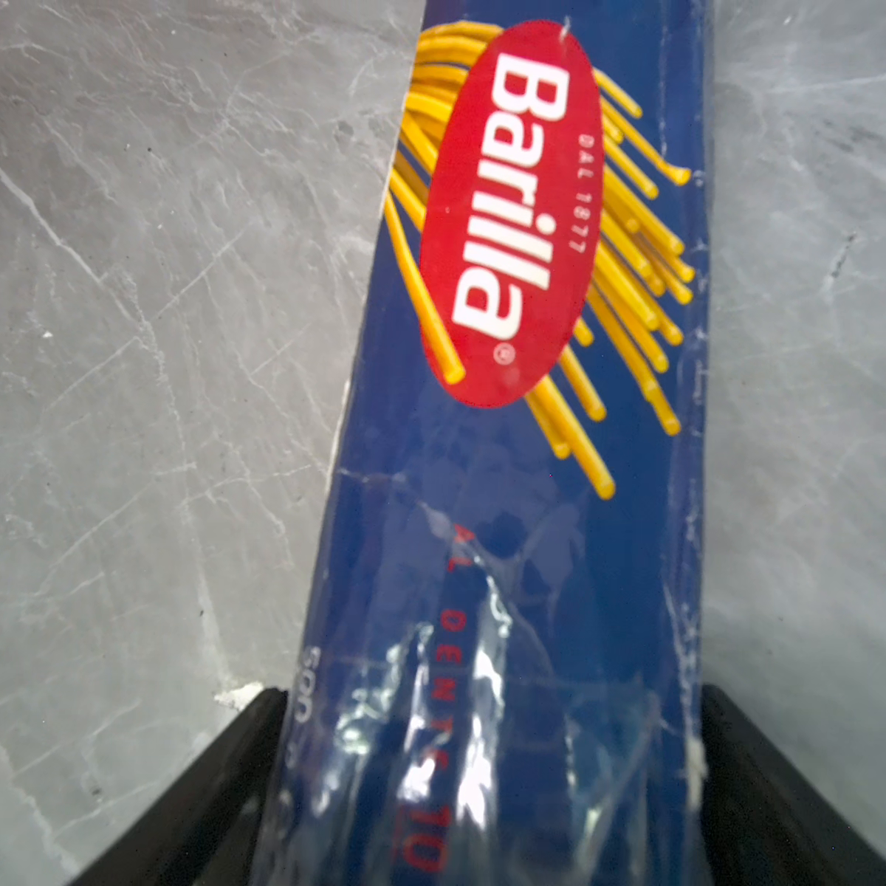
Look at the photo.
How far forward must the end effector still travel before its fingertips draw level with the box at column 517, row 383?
1.2 centimeters
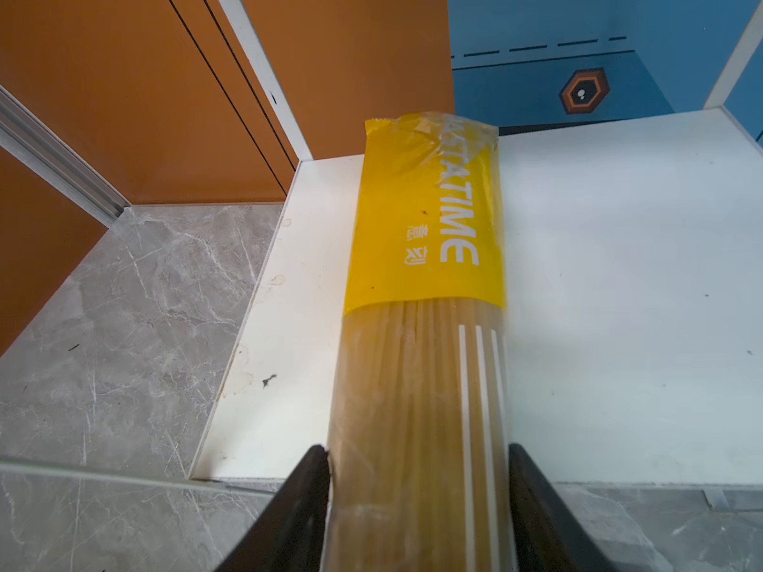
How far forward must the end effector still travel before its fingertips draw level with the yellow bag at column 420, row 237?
7.0 centimeters
